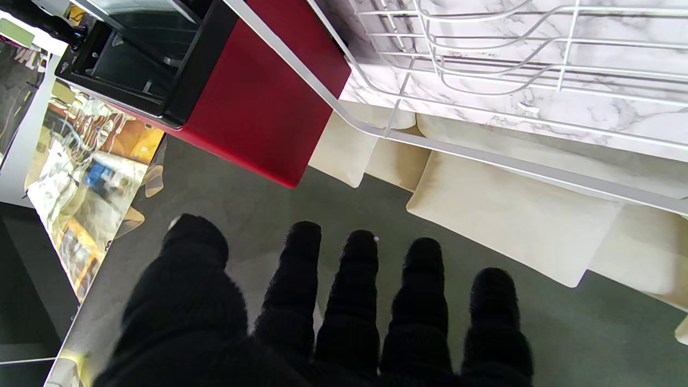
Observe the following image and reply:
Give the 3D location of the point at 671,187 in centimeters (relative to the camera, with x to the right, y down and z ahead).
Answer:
(46.0, -0.8, 41.9)

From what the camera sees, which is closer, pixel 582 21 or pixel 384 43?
pixel 582 21

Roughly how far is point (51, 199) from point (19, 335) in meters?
2.396

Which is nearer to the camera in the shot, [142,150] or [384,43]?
[384,43]

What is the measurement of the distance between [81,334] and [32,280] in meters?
3.678

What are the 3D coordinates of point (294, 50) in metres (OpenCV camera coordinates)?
(-0.051, -0.147, 0.311)

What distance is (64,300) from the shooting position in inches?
122.86

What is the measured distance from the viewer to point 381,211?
0.632m

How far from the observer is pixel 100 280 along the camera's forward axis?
2.933 feet

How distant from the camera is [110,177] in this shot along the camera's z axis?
1585mm

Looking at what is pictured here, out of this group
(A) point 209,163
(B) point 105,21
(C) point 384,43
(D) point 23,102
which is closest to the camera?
(C) point 384,43

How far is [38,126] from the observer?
102.55 inches

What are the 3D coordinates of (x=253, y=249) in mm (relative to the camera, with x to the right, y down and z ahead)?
(-221, 137, 720)

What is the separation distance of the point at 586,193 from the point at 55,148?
9.664 feet

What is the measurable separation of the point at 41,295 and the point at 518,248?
461.7 centimetres

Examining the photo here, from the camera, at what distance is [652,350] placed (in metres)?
0.404

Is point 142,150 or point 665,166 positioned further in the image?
point 142,150

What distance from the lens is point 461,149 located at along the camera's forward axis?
0.988 ft

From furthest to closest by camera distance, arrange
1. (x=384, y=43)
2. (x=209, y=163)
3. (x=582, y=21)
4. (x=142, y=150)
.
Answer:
(x=142, y=150), (x=209, y=163), (x=384, y=43), (x=582, y=21)

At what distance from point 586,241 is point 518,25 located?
379mm

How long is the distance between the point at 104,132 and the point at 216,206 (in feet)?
4.994

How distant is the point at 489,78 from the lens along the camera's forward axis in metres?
0.317

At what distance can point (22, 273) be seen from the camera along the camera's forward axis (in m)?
3.331
